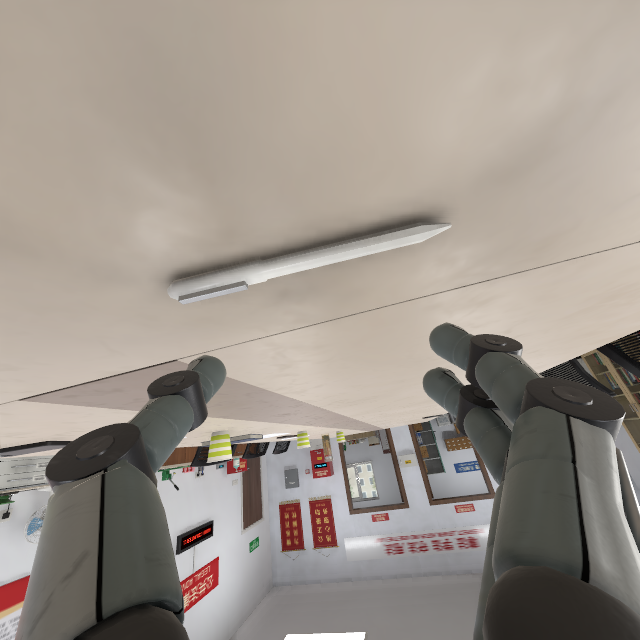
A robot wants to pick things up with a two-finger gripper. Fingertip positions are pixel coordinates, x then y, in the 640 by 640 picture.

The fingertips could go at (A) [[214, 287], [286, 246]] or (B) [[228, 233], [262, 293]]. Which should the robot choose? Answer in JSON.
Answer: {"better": "B", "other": "slips"}

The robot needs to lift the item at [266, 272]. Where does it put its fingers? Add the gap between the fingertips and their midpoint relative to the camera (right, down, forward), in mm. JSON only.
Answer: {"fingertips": [[293, 233], [307, 272]], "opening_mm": 31, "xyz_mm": [-9, -32, 131]}

